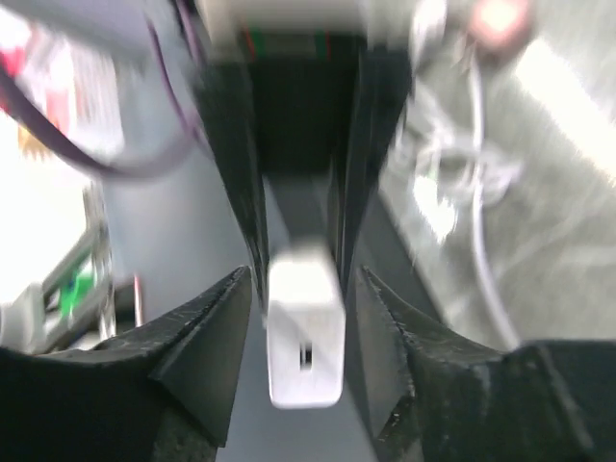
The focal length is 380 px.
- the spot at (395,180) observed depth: 14.6 in
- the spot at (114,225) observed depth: 28.0 in
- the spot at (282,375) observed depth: 6.0 in
